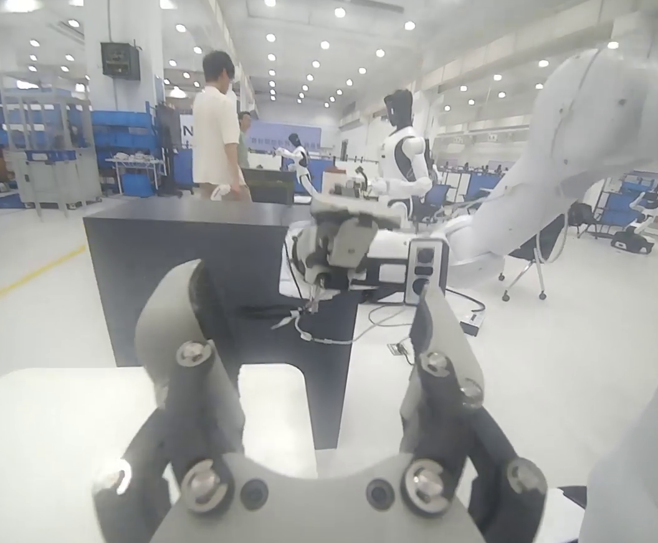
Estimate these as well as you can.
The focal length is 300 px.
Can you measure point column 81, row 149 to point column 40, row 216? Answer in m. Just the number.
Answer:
1.29
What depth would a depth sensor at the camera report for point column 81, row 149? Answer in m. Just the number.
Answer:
4.74
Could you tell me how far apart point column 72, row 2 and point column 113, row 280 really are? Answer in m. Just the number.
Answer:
7.59
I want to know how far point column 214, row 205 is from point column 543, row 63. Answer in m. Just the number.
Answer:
7.76
